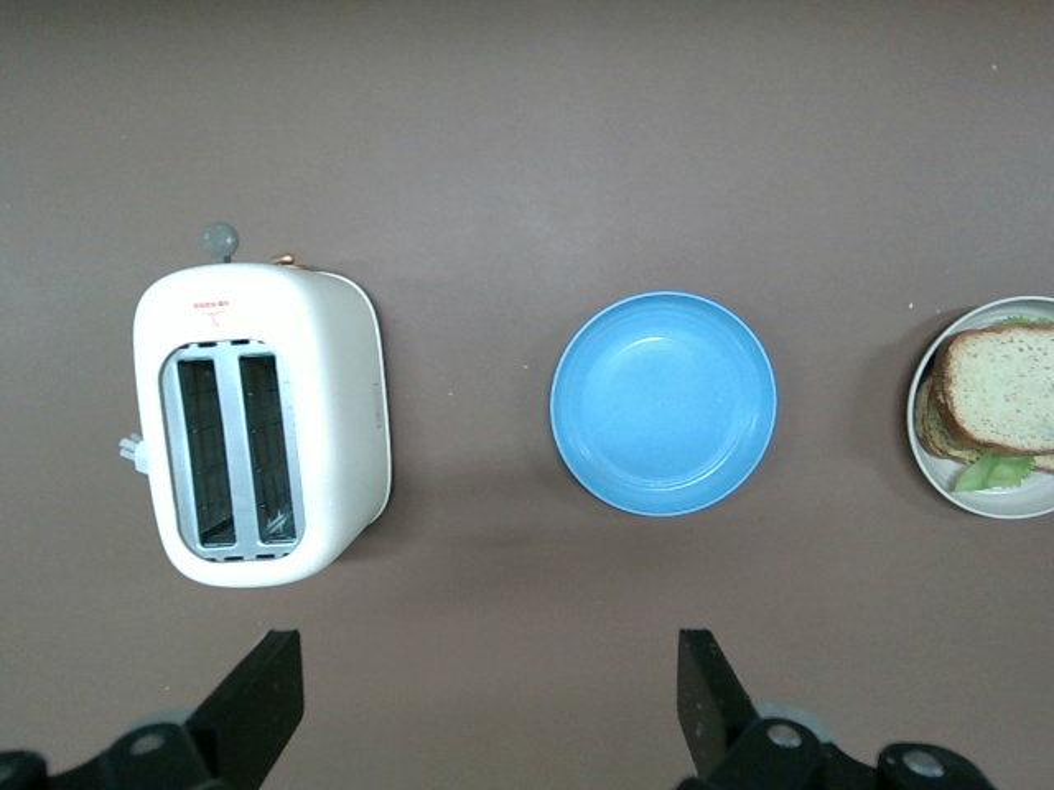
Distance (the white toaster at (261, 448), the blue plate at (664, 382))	34.0cm
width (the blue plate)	20.0cm
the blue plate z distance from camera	57.7cm
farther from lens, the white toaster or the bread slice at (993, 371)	the bread slice
